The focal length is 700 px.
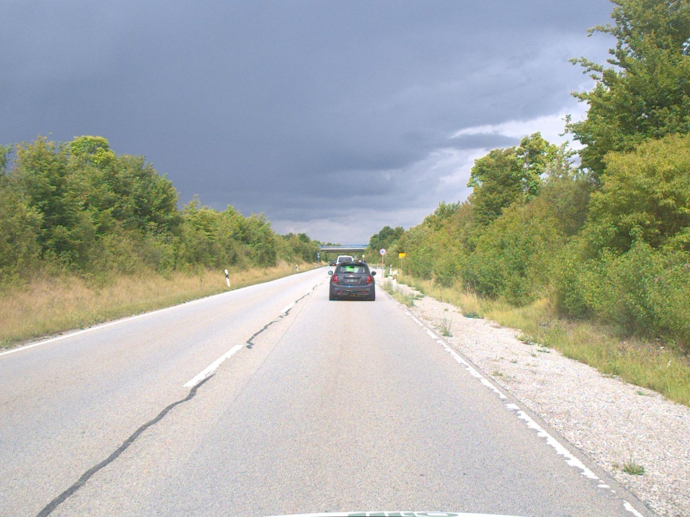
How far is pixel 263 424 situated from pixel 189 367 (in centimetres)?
361

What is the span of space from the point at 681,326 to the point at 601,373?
5.51 feet

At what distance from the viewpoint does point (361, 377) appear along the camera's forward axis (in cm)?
921

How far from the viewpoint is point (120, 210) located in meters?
35.9

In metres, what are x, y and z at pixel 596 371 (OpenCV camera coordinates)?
(4.16, 1.78, 11.41)

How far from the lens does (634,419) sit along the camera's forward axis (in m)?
7.23

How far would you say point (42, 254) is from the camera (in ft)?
78.5

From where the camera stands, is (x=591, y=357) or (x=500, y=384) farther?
(x=591, y=357)

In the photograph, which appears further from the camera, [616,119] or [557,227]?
[557,227]

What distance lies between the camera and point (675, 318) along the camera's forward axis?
38.0ft

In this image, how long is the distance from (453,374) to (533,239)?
17.7 meters

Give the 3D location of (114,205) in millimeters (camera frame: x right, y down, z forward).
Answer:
(-11753, -2587, 35865)

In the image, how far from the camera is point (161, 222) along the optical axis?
43.0 meters

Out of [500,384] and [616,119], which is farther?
[616,119]

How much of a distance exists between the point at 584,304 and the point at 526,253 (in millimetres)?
8760

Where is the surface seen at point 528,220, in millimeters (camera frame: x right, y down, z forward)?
(7388, -1464, 27751)

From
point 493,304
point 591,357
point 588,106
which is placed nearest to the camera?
point 591,357

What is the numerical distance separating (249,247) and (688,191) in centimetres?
6410

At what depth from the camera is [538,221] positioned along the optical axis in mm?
23604

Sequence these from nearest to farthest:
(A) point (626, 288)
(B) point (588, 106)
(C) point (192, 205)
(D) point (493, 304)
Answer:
1. (A) point (626, 288)
2. (B) point (588, 106)
3. (D) point (493, 304)
4. (C) point (192, 205)

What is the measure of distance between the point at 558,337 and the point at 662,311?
3.57 meters

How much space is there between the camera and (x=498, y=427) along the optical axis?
20.9 feet

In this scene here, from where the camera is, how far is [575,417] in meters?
7.03
